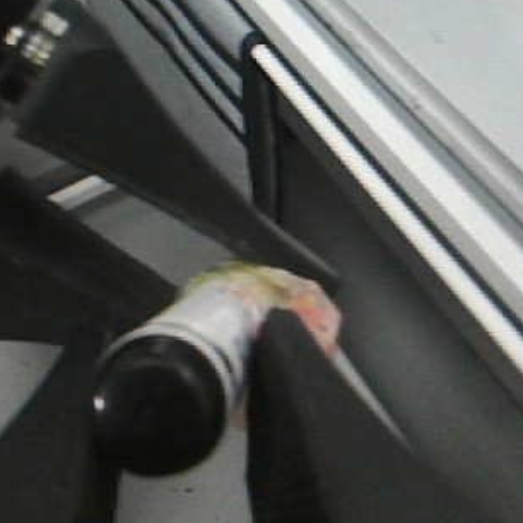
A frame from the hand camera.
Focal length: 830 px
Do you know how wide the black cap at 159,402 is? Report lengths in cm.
Somewhere near 1.4 cm.
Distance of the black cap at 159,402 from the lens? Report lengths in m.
Around 0.088 m.
